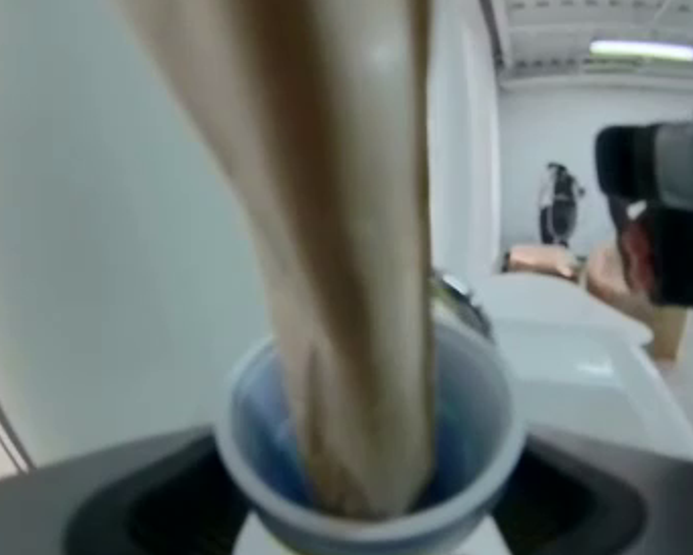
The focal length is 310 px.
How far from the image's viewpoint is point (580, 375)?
0.470 meters

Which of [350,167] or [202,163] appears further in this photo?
[202,163]

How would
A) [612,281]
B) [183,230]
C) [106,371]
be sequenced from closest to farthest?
[106,371] → [183,230] → [612,281]

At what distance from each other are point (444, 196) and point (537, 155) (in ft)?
10.204

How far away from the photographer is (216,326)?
1.357 ft

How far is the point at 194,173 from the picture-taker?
36.3cm

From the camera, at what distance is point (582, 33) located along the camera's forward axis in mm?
2197

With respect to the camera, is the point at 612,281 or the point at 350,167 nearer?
the point at 350,167

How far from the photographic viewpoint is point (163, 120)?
315mm

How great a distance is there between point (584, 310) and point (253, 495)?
1724 mm

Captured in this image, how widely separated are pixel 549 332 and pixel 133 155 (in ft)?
2.625

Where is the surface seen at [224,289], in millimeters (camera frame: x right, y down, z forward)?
(-174, 18, 423)

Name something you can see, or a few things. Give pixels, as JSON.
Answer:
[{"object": "cup", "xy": [366, 537]}, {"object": "tube", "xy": [303, 118]}]

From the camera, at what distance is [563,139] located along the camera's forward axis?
3.221 meters

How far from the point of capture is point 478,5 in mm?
1863

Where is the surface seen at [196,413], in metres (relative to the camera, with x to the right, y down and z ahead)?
(-0.208, 0.187, 0.383)

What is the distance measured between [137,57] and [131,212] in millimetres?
181

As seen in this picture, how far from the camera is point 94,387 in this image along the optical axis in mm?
267
